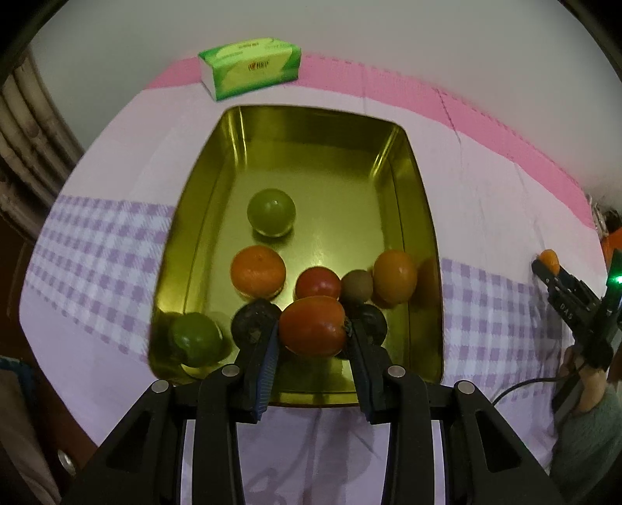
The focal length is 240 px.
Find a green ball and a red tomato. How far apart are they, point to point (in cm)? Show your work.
Green ball: pixel (271, 211), depth ≈ 16.5 cm
Red tomato: pixel (311, 328), depth ≈ 10.0 cm
Offset in the image plane ≈ 7.1 cm
Depth offset = 16.5 − 10.0 = 6.5 cm
Total distance = √(offset in the image plane² + depth offset²) = √(7.1² + 6.5²) = 9.6 cm
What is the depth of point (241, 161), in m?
0.217
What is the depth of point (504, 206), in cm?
24.3
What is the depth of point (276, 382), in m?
0.152
